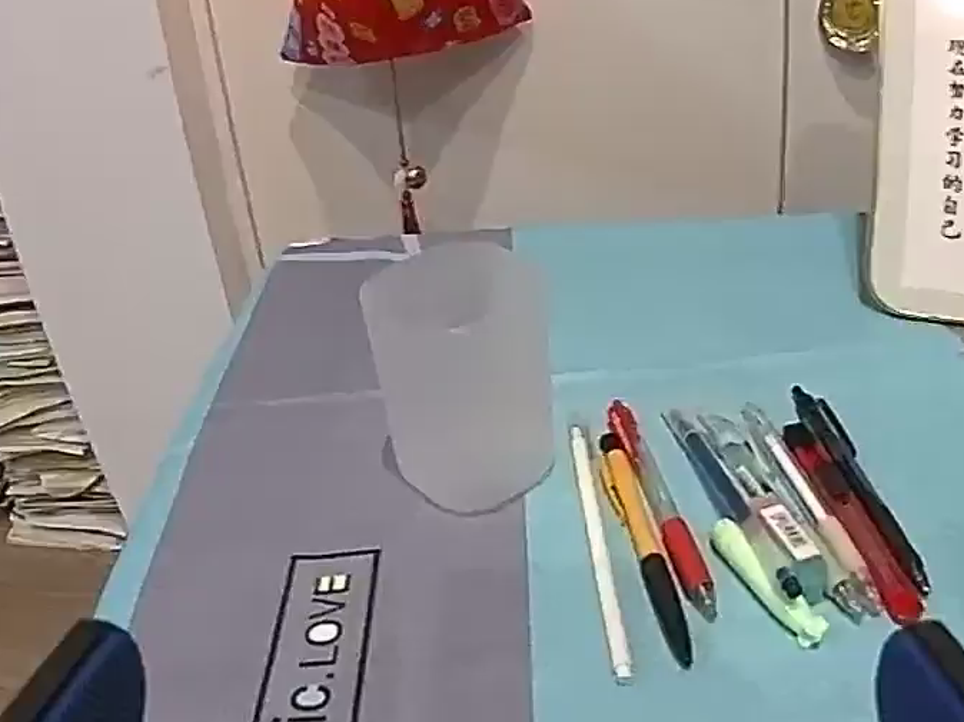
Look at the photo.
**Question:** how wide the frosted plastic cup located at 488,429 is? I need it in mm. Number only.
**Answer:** 69

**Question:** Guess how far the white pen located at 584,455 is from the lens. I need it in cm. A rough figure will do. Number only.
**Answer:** 41

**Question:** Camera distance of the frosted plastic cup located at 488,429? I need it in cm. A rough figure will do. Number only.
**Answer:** 36

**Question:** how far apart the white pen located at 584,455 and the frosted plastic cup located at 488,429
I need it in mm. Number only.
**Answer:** 61

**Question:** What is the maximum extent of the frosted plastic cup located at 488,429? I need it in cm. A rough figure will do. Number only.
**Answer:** 12

